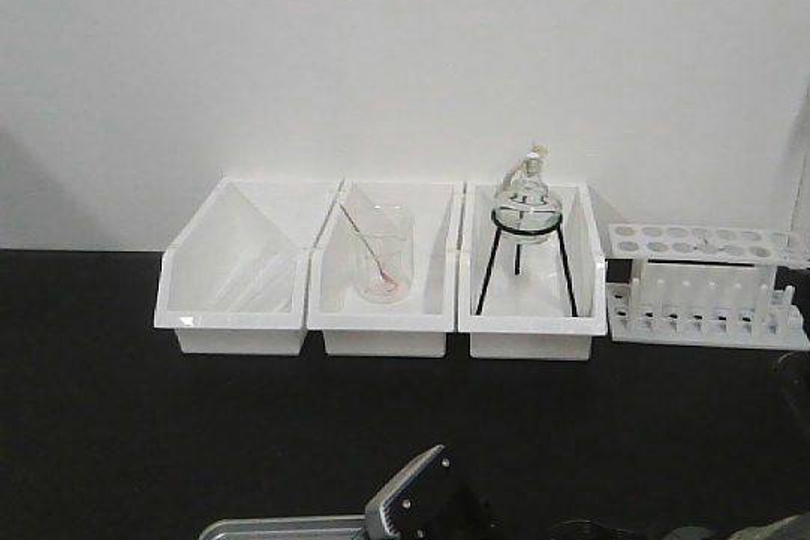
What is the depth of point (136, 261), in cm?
99.2
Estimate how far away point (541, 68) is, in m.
0.884
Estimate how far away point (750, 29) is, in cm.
86.6
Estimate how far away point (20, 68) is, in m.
0.903
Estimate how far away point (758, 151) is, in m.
0.925
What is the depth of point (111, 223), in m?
0.997
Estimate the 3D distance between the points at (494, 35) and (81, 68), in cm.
51.1
